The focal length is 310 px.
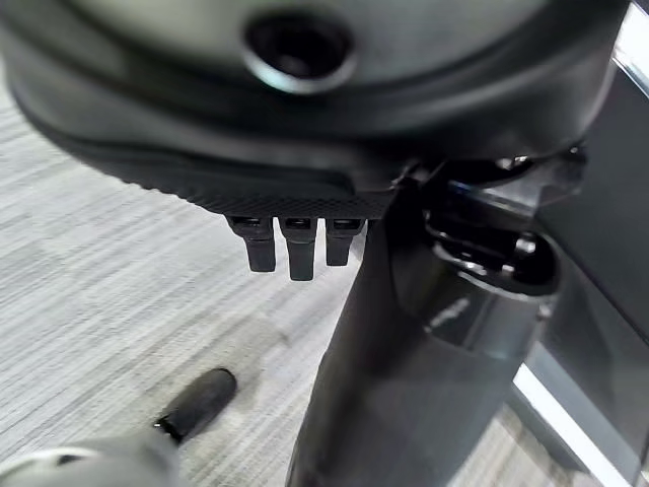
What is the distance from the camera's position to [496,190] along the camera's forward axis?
0.221 ft

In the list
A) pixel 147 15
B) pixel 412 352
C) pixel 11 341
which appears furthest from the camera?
pixel 11 341

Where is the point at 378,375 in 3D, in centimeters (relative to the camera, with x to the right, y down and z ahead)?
(1.1, 3.5, 9.1)

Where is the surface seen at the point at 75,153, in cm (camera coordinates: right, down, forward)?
(-5.3, -2.1, 6.2)

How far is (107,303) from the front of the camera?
557 mm

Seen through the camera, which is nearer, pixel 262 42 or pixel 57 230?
pixel 262 42

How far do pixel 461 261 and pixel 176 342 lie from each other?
2.025ft

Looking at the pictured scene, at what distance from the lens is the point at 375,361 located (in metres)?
0.090

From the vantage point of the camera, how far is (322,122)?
0.053 m

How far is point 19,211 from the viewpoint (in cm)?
56.1

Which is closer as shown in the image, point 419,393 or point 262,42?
point 262,42

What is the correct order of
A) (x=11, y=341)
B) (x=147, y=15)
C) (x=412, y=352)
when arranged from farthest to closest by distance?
(x=11, y=341), (x=412, y=352), (x=147, y=15)

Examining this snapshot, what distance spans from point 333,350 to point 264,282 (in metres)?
0.558

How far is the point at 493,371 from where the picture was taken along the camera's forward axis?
0.250ft

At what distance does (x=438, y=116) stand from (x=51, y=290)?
28.43 inches

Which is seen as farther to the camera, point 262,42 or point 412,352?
point 412,352

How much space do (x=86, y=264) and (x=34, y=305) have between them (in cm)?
10.1

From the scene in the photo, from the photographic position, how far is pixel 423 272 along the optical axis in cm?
7.3

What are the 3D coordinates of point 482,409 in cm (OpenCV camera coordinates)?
(3.9, 4.2, 8.4)

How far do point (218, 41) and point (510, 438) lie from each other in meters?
0.902

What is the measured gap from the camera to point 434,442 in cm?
9.2

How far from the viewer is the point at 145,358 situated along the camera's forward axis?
0.547 meters

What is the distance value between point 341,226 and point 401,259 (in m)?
0.048
